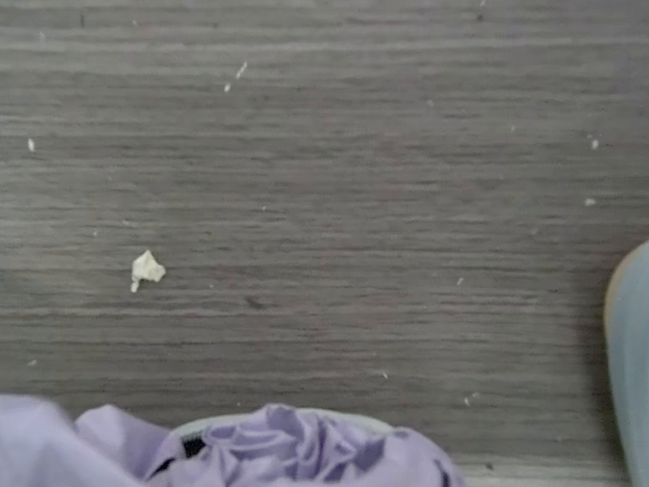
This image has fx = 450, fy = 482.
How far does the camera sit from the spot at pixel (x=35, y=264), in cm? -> approximately 11.7 centimeters
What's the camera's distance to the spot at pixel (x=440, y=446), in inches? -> approximately 4.9 inches
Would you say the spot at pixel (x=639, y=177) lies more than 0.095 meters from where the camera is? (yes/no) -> yes
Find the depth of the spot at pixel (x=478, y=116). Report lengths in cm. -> approximately 12.4 centimeters
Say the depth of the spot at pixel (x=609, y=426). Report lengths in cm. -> approximately 12.7 centimeters
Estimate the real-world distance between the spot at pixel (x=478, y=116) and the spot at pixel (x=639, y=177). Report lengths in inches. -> approximately 1.8 inches
